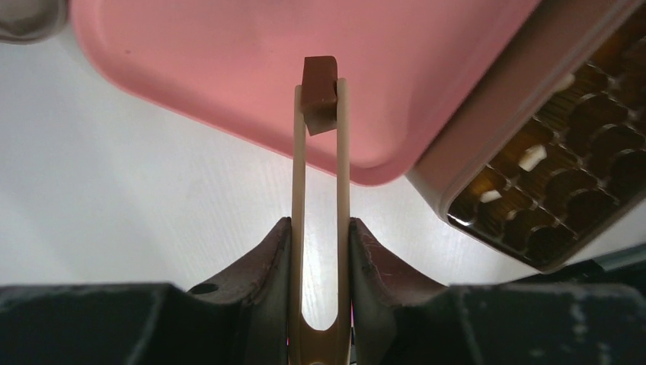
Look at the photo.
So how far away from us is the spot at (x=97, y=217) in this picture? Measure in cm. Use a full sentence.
Seen from the camera, the spot at (x=97, y=217) lies at a depth of 22.4 cm.
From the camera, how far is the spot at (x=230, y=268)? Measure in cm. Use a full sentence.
Seen from the camera, the spot at (x=230, y=268) lies at a depth of 8.9 cm.
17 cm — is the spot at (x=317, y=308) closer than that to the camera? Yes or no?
No.
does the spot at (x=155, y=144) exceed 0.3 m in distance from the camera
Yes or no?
No.
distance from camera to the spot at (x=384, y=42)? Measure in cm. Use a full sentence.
The distance between the lens and the spot at (x=384, y=42) is 20.4 cm.
